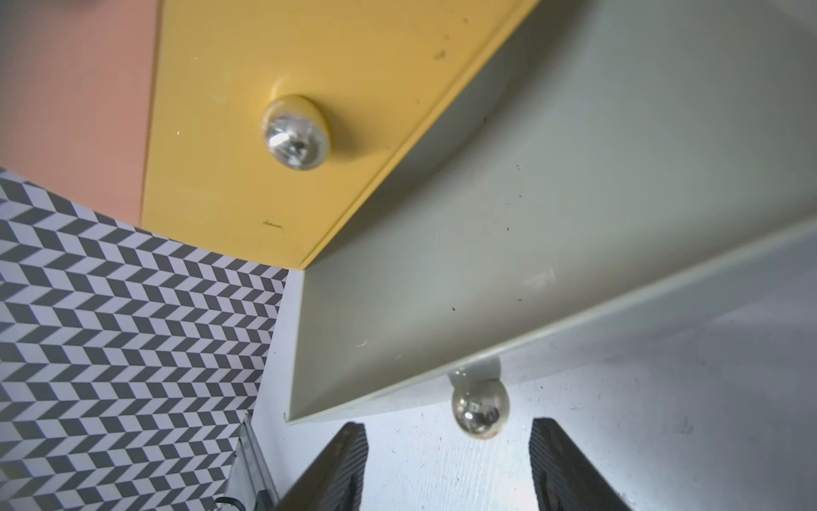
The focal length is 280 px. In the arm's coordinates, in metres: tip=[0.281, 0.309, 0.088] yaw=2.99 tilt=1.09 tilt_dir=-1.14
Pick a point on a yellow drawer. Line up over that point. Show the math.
Yellow drawer: at (381, 61)
Where the gripper would land: (473, 425)
Offset right in the image: about 0.027 m (measured parallel to the ground, though from here the point appears left of the landing spot)
Offset up in the image: about 0.089 m
Image right, in the arm's axes = (cos(yaw), sin(yaw)) = (cos(2.99), sin(2.99)) = (-0.989, 0.151)
Image up, in the arm's axes = (-sin(yaw), cos(yaw)) = (-0.151, -0.989)
Move = offset right * image right + offset up * image up = 0.027 * (-0.989, 0.151) + 0.089 * (-0.151, -0.989) = (-0.040, -0.084) m
New position = tip + move = (0.281, 0.309) + (-0.040, -0.084) = (0.241, 0.225) m
Length of the move = sqrt((-0.040)^2 + (-0.084)^2) = 0.093 m
Lined up before the move (within 0.02 m)? 0.093 >= 0.02, so no
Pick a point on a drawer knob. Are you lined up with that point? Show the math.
Drawer knob: at (293, 124)
Where the gripper would land: (473, 425)
Offset right in the image: about 0.004 m
Offset up in the image: about 0.075 m
Image right, in the arm's axes = (cos(yaw), sin(yaw)) = (cos(2.99), sin(2.99)) = (-0.989, 0.151)
Image up, in the arm's axes = (-sin(yaw), cos(yaw)) = (-0.151, -0.989)
Move = offset right * image right + offset up * image up = 0.004 * (-0.989, 0.151) + 0.075 * (-0.151, -0.989) = (-0.015, -0.074) m
New position = tip + move = (0.281, 0.309) + (-0.015, -0.074) = (0.266, 0.235) m
Length of the move = sqrt((-0.015)^2 + (-0.074)^2) = 0.076 m
Lined up (within 0.02 m)? 0.076 >= 0.02, so no
